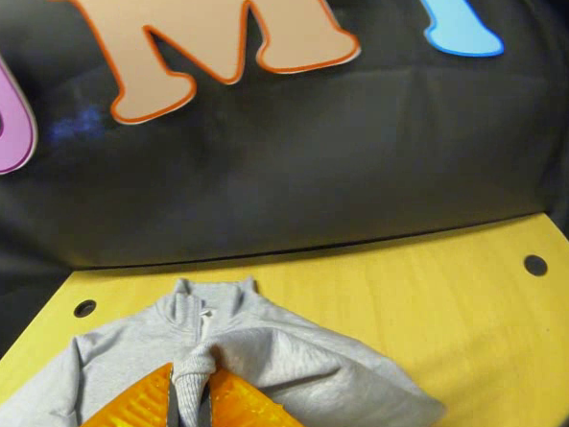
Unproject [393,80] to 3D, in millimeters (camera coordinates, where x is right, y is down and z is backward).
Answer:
(171, -208, -382)

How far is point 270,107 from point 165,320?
1.299 feet

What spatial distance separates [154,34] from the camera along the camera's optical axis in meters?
0.311

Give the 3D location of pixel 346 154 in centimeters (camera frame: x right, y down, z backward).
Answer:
(9.5, -9.5, -44.1)

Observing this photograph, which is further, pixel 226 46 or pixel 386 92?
pixel 386 92

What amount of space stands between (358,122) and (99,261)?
1.872 feet

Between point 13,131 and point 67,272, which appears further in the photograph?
point 67,272

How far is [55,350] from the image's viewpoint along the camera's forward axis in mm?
387

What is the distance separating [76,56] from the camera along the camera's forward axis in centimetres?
30.1

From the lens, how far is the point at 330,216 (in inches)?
19.71

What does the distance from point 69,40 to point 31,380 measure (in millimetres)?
620

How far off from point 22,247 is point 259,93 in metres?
0.605

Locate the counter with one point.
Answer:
(479, 313)

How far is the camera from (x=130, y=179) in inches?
17.25

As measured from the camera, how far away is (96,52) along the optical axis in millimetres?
305

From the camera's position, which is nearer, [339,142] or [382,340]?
[382,340]

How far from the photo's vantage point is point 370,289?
46.1cm

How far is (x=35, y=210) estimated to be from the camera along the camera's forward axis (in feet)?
1.451
